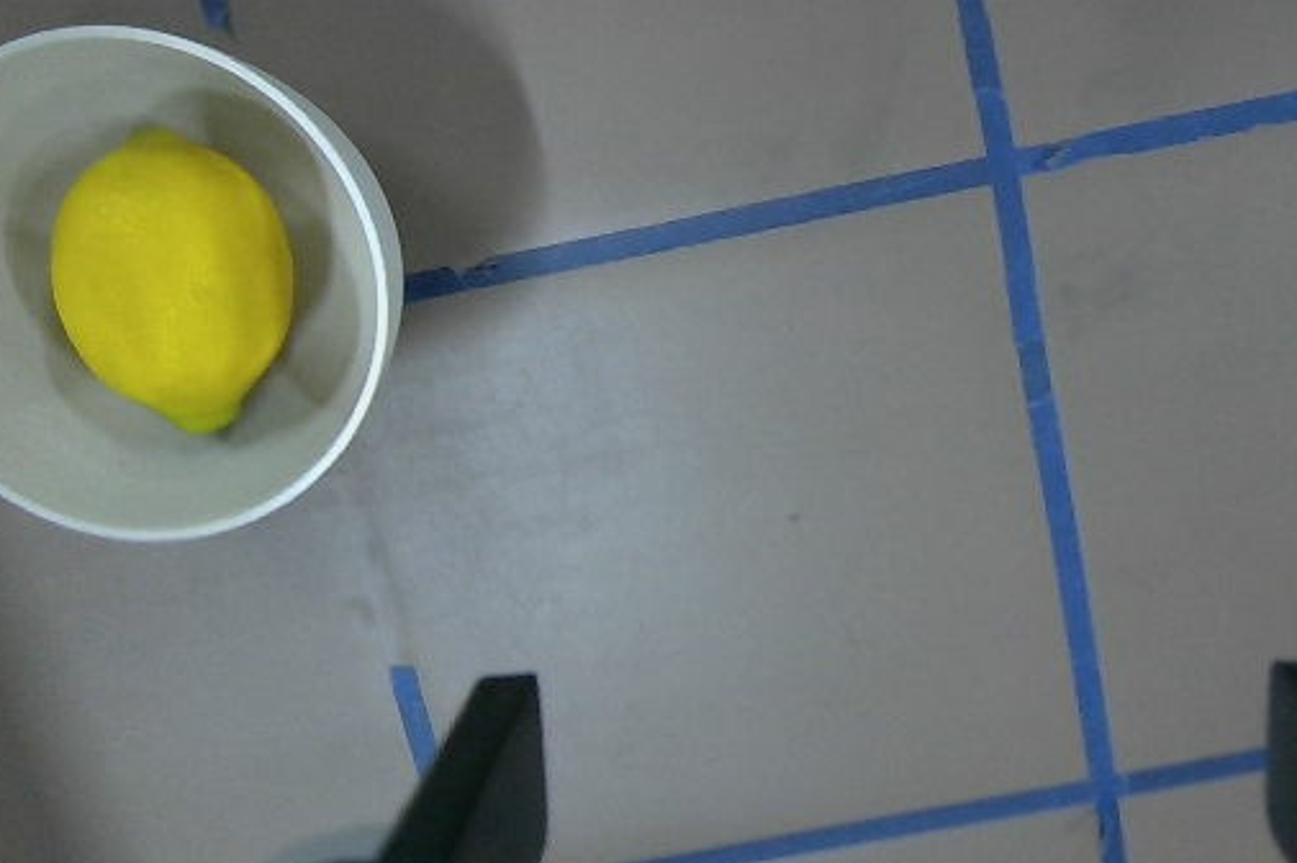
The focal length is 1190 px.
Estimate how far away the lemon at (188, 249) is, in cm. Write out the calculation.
Physical size ~ 7.7 cm
Edge pixels: (103, 379), (242, 167)
Size in the image = sqrt((242 - 103)**2 + (379 - 167)**2) = 254 px
Depth = focal length * physical size / size in the image = 1190 * 7.7 / 254 = 36.1 cm
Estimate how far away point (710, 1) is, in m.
0.394
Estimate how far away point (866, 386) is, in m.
0.420
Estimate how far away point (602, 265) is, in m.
0.412
